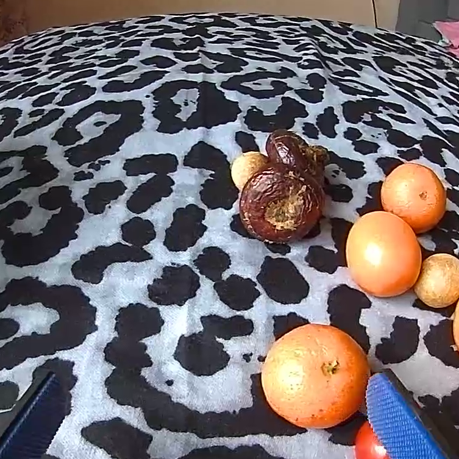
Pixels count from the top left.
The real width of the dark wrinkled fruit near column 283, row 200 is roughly 4 cm.
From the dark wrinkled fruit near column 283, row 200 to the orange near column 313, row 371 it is 9 cm.
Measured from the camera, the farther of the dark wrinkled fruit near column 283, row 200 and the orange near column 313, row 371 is the dark wrinkled fruit.
